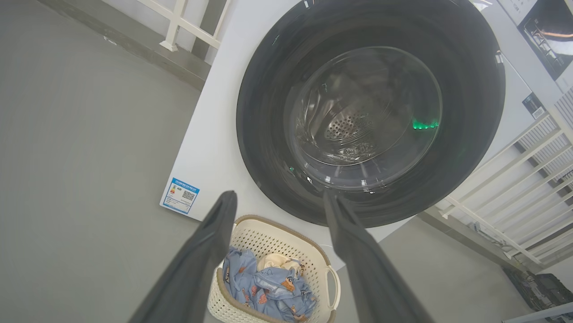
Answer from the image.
(1) depth from camera for point (380, 176)
Solution: About 0.513 m.
(2) depth from camera for the basket at (277, 235)
Solution: About 0.603 m.
(3) depth from camera for point (173, 195)
Solution: About 0.548 m.
(4) depth from camera for the door at (269, 148)
Solution: About 0.448 m.
(5) depth from camera for point (164, 208)
Solution: About 0.592 m.
(6) depth from camera for point (345, 236)
Solution: About 0.084 m.
